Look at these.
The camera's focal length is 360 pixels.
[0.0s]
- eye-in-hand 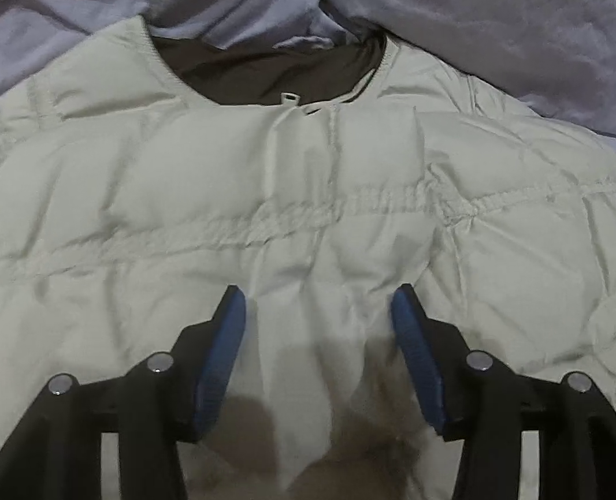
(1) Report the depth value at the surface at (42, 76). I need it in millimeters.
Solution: 171 mm
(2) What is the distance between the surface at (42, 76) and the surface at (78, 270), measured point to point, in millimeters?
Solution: 155 mm
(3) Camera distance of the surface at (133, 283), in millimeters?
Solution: 129 mm
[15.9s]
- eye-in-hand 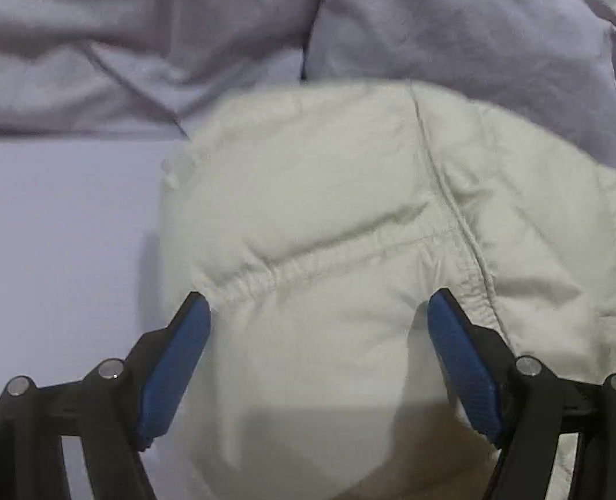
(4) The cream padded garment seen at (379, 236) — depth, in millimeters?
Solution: 131 mm
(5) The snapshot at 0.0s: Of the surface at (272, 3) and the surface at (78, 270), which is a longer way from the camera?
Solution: the surface at (272, 3)
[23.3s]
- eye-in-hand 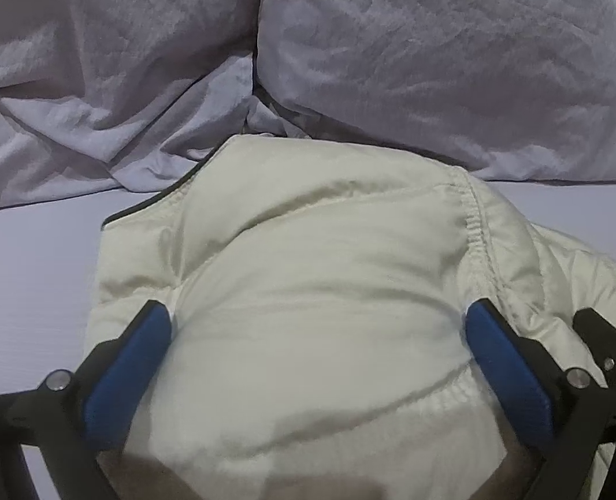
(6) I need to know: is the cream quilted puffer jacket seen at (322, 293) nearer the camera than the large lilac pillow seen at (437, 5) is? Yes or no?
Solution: yes
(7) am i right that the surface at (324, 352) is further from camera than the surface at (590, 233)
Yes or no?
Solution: no
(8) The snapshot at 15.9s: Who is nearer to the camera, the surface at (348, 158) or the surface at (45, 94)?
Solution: the surface at (348, 158)
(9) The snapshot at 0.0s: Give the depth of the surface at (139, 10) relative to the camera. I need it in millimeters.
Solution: 197 mm
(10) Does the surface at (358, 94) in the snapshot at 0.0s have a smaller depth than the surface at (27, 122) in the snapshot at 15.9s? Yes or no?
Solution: yes
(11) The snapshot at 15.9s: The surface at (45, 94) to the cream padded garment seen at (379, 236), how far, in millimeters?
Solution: 355 mm
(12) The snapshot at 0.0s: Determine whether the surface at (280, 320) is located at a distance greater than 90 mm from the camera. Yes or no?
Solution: yes
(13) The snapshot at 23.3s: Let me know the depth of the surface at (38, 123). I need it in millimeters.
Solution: 216 mm
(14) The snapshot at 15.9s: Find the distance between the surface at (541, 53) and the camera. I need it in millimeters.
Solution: 278 mm
